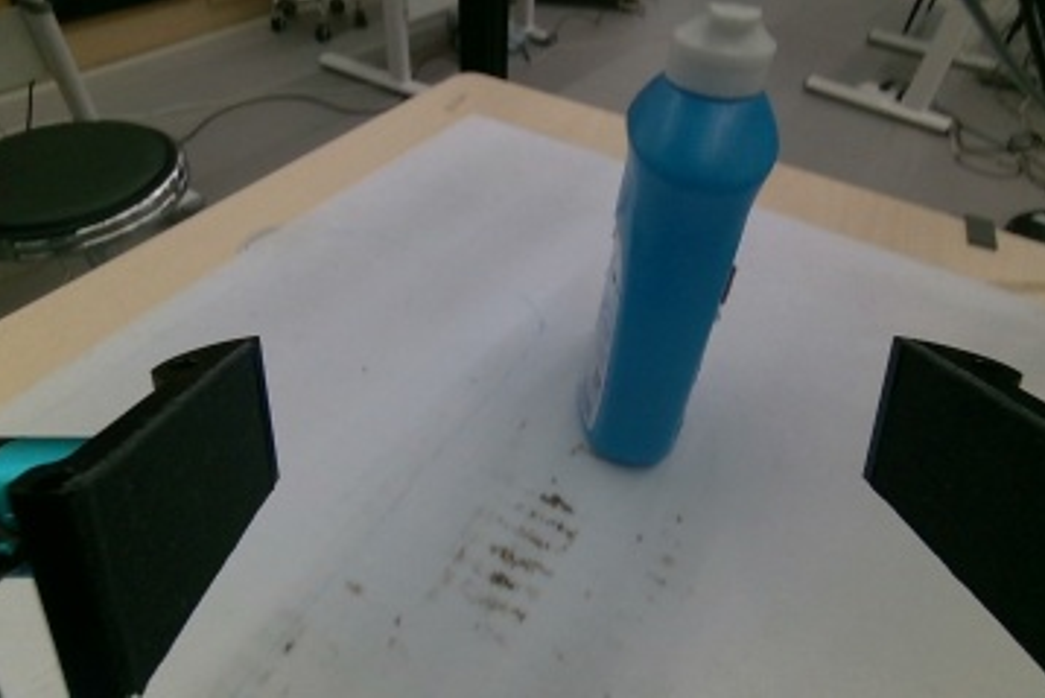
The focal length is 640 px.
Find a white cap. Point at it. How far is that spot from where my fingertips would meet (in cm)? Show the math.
Where the fingertips would meet: at (567, 389), depth ≈ 11.4 cm
White cap: at (722, 51), depth ≈ 19.2 cm
Forward = object depth - fingertip depth = 19.2 - 11.4 = 7.8 cm
Right of the fingertips ≈ 5.4 cm
Down from the fingertips ≈ -9.7 cm
Total distance = √(forward² + right² + down²) = √(7.8² + 5.4² + (-9.7)²) = 13.6 cm
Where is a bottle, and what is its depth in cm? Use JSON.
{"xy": [702, 121], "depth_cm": 20.0}
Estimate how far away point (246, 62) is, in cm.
226.0
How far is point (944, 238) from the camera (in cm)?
49.1
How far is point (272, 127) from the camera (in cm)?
192.4
